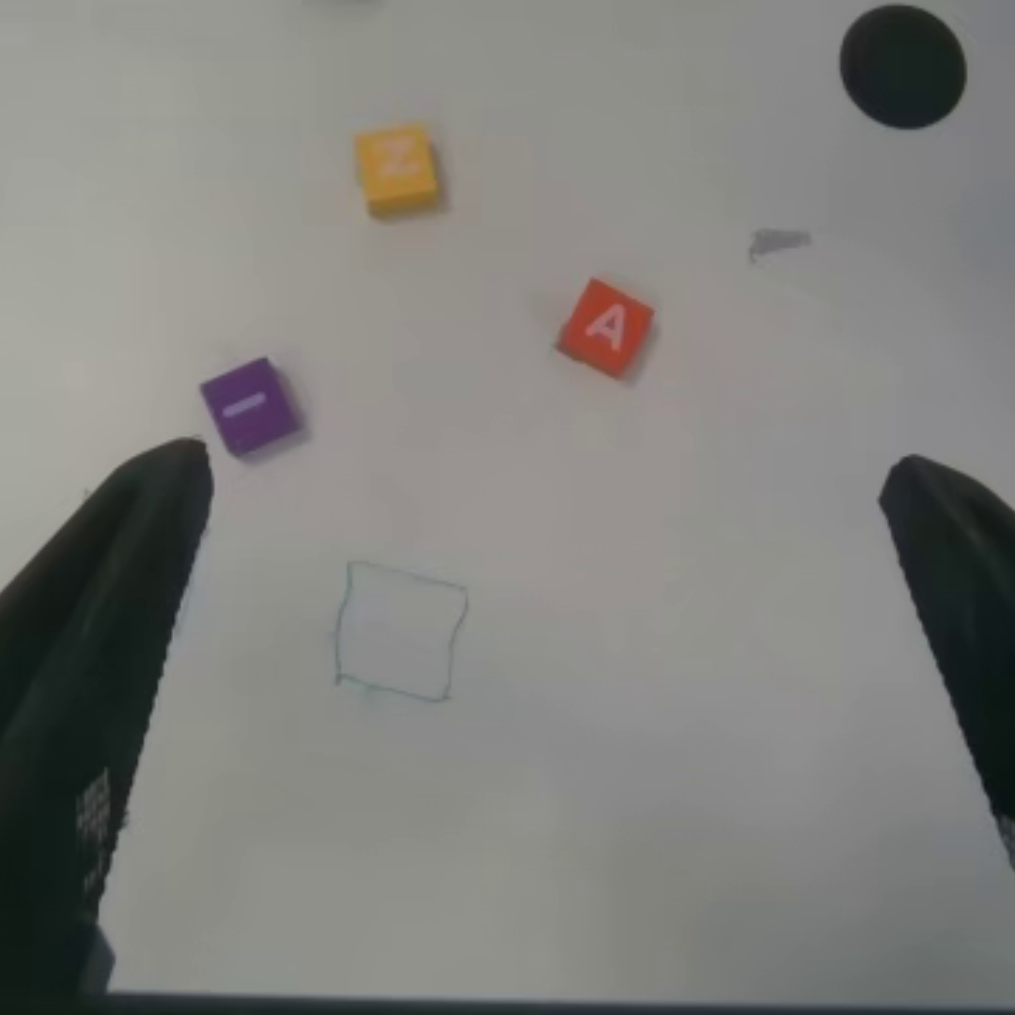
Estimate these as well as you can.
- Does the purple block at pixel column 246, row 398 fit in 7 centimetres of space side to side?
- Yes.
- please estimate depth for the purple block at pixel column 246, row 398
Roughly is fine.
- 0.36 metres.
